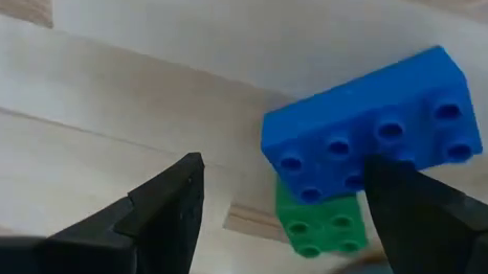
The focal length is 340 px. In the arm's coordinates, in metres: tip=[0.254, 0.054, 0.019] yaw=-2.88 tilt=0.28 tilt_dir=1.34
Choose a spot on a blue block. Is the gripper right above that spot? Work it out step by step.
Blue block: pixel (397, 114)
Where the gripper would land: (284, 168)
Gap right in the picture ≈ 0.031 m
Gap up in the picture ≈ 0.021 m
Picture right, in the arm's axes = (cos(yaw), sin(yaw)) = (cos(-2.88), sin(-2.88)) = (-0.966, -0.259)
Picture up, in the arm's axes = (-sin(yaw), cos(yaw)) = (0.259, -0.966)
Move = gap right * picture right + gap up * picture up = 0.031 * (-0.966, -0.259) + 0.021 * (0.259, -0.966) = (-0.025, -0.028) m
New position = tip + move = (0.254, 0.054) + (-0.025, -0.028) = (0.229, 0.026) m
Length of the move = sqrt((-0.025)^2 + (-0.028)^2) = 0.038 m
Lined up (within 0.02 m)? 0.038 >= 0.02, so no
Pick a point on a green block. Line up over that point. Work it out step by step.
Green block: pixel (325, 228)
Where the gripper would land: (284, 168)
Gap right in the picture ≈ 0.017 m
Gap up in the picture ≈ -0.033 m
Picture right, in the arm's axes = (cos(yaw), sin(yaw)) = (cos(-2.88), sin(-2.88)) = (-0.966, -0.259)
Picture up, in the arm's axes = (-sin(yaw), cos(yaw)) = (0.259, -0.966)
Move = gap right * picture right + gap up * picture up = 0.017 * (-0.966, -0.259) + (-0.033) * (0.259, -0.966) = (-0.025, 0.027) m
New position = tip + move = (0.254, 0.054) + (-0.025, 0.027) = (0.229, 0.081) m
Length of the move = sqrt((-0.025)^2 + 0.027^2) = 0.037 m
Lined up before the move (within 0.02 m)? 0.037 >= 0.02, so no
